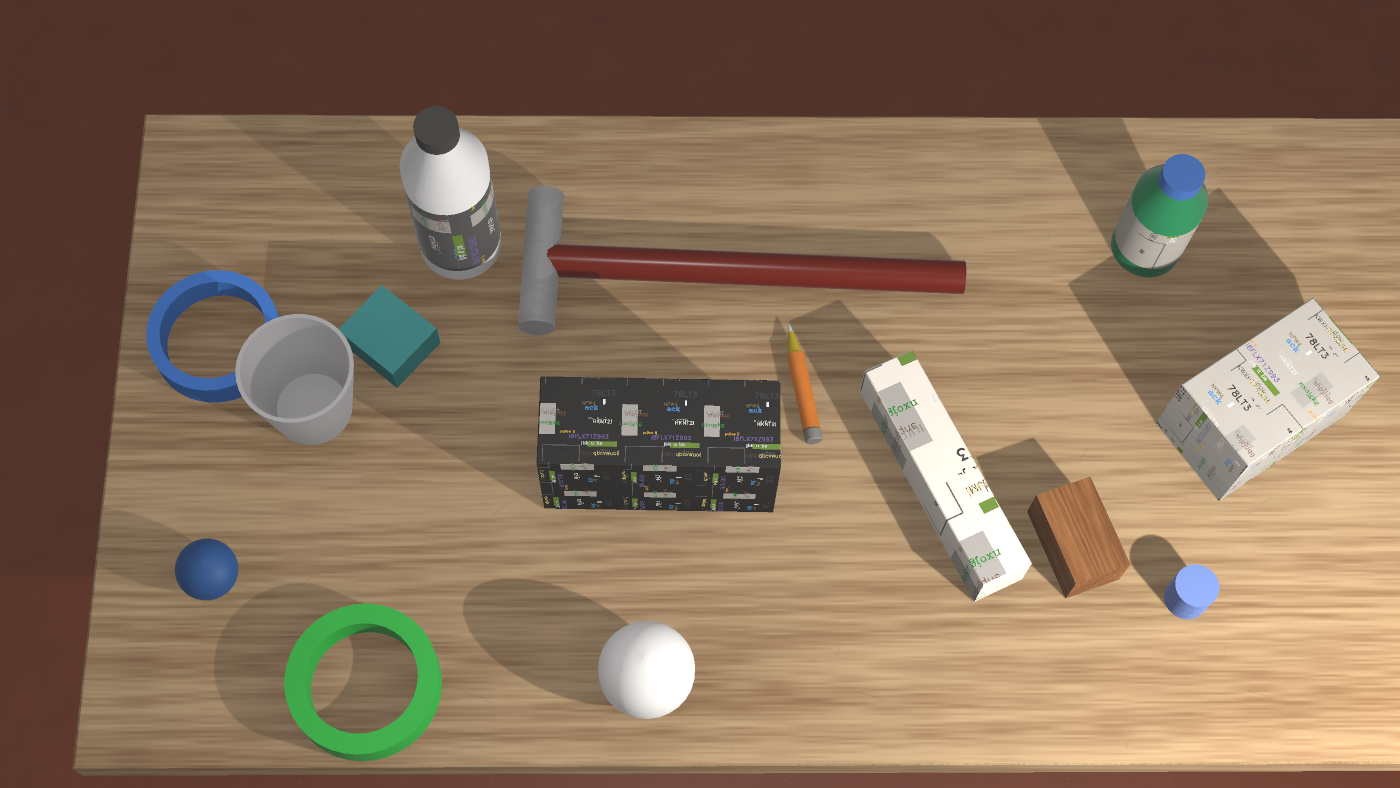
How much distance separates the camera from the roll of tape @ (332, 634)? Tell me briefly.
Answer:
1.34 metres or so.
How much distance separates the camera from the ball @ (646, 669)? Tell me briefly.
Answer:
1.29 metres or so.
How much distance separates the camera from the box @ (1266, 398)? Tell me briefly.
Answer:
1.35 metres or so.
